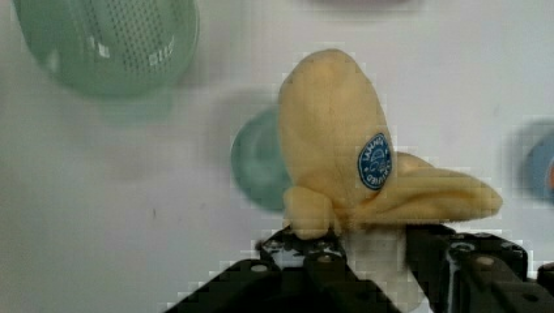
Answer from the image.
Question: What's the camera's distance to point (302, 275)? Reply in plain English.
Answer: Its depth is about 11.1 centimetres.

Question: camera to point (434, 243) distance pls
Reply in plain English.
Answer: Estimated at 13.5 centimetres.

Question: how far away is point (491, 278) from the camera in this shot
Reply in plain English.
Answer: Depth: 10.4 centimetres.

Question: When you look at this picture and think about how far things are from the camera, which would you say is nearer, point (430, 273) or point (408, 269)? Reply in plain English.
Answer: That would be point (430, 273).

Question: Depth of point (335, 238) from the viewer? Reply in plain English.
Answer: The camera is 13.3 centimetres from point (335, 238).

